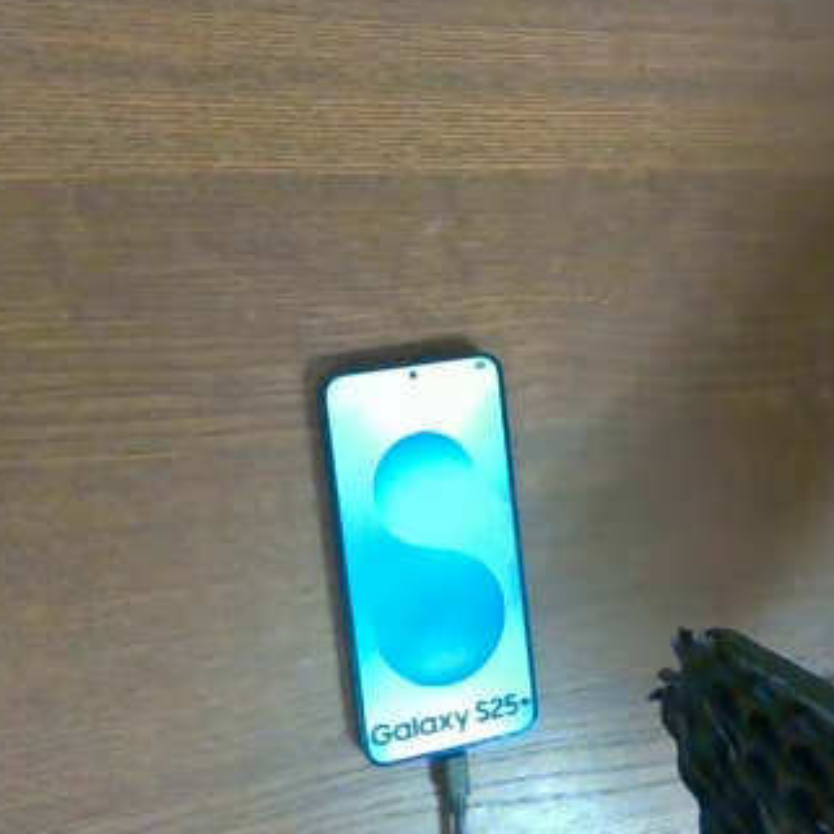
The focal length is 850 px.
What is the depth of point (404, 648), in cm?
32.8
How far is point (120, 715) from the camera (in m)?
0.314
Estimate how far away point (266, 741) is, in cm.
32.8
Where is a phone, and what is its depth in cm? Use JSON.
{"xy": [414, 422], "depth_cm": 32.9}
